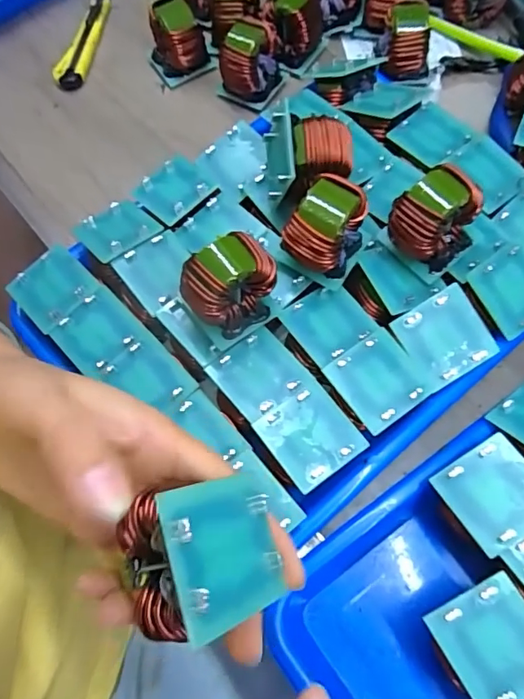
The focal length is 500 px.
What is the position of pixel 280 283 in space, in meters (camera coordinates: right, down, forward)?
(0.012, -0.038, 0.309)

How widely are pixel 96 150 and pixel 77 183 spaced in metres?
0.040

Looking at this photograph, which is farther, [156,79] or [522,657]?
[156,79]

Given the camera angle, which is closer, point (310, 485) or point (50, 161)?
point (310, 485)

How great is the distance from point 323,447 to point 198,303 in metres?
0.101

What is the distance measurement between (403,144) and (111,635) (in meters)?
0.394

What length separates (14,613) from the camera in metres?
0.247

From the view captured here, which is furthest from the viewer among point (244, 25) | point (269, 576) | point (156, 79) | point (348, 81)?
point (156, 79)

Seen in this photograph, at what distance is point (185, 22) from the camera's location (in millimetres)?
424

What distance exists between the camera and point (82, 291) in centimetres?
30.6

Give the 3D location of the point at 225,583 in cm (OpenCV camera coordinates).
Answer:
(-1.1, 7.3, 14.8)

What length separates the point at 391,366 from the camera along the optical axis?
0.281 metres

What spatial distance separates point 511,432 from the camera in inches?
10.47

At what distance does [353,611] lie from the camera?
0.256 metres

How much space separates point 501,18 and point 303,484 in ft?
1.504

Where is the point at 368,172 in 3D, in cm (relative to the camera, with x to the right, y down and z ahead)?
(7.2, -11.5, 34.5)

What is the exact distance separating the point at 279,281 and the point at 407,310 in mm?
78

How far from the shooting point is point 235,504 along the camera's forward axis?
163mm

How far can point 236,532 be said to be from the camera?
0.523 feet

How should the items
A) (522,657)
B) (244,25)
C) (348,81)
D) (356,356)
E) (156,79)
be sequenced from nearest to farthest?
(522,657) < (356,356) < (348,81) < (244,25) < (156,79)

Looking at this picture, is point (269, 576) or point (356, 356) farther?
point (356, 356)

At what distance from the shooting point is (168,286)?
308 mm

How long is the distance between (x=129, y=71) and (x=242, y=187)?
0.709 ft
